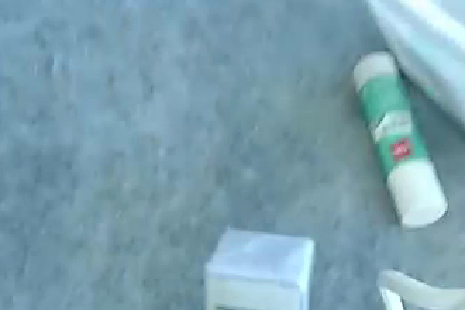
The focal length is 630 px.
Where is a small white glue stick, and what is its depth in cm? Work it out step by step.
Position in the image: (420, 202)
Edges: (366, 55), (427, 223)
Apparent span = √((427 − 366)² + (223 − 55)²) = 179 px
Actual span ≈ 8.5 cm
Distance = focal length × actual span / apparent span = 630 × 8.5 / 179 = 29.9 cm
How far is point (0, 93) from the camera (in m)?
0.25
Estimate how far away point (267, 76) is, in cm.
31.2
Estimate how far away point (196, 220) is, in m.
0.25
